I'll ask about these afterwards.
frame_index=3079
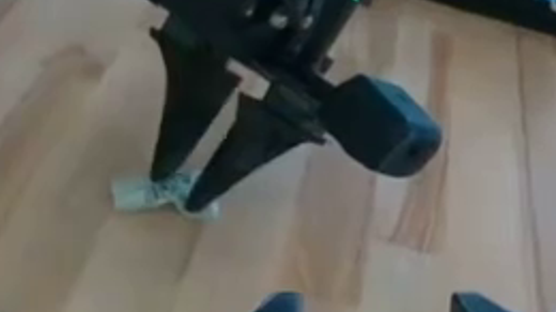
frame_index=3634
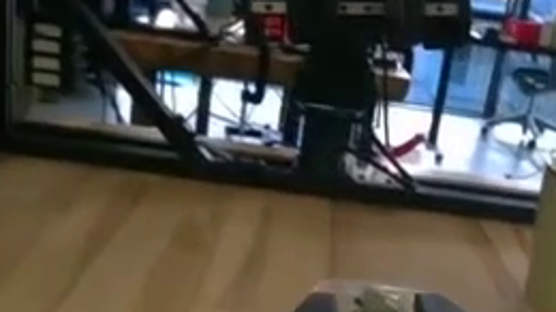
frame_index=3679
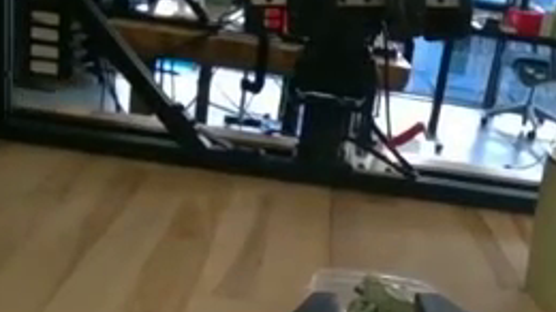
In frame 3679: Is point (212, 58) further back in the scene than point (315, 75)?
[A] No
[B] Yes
B
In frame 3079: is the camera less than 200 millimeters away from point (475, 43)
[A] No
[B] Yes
A
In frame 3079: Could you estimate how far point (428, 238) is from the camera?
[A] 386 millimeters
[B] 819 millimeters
A
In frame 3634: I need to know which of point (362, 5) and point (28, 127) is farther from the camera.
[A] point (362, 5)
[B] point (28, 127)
B
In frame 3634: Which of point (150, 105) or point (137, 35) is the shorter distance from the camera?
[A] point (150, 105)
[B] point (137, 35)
A
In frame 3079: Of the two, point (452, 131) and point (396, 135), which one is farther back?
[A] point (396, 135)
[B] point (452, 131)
B
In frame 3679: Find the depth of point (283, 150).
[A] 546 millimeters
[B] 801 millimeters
B
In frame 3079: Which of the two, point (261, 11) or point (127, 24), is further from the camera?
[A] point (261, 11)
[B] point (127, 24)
B
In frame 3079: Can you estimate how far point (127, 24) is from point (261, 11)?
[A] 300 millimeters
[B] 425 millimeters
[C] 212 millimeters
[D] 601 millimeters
C
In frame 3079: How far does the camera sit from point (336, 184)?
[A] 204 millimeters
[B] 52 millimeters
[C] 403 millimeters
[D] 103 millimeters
C
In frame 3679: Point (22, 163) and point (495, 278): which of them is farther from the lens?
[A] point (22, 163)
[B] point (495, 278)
A
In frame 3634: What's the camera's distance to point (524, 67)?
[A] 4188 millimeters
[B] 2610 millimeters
A
